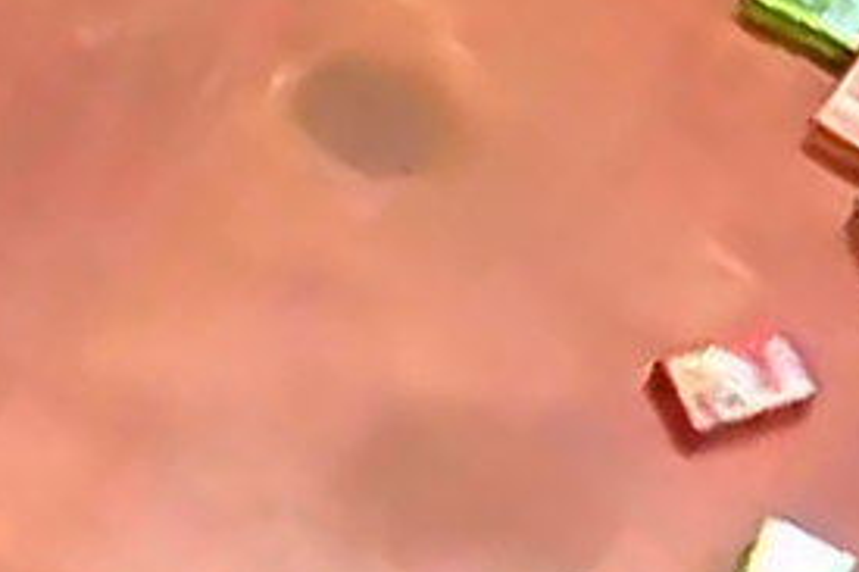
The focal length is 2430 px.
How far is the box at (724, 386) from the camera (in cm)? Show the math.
Endpoints: (663, 401), (802, 356)
Real span ≈ 2.6 cm
Span in the image = √((802 − 663)² + (401 − 356)²) = 146 px
Depth = focal length × real span / span in the image = 2430 × 2.6 / 146 = 43.3 cm
